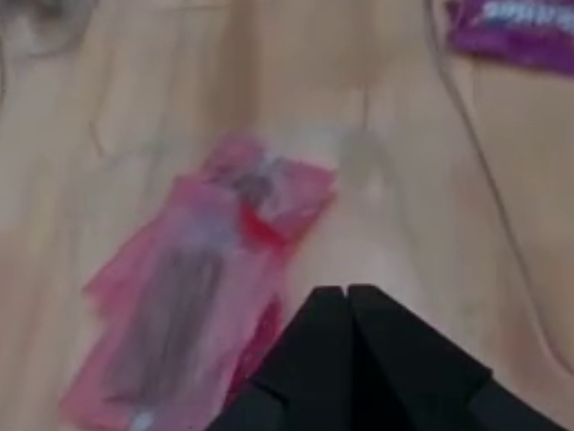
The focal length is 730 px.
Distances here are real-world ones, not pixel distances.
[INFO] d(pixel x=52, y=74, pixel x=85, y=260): 13.6 cm
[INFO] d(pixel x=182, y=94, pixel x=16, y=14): 13.5 cm
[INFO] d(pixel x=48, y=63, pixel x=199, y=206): 16.2 cm
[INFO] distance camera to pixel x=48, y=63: 41.0 cm
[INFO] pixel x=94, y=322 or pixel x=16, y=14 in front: pixel x=94, y=322
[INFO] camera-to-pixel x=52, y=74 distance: 40.4 cm
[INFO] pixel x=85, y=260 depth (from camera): 32.1 cm
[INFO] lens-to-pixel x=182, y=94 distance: 38.8 cm
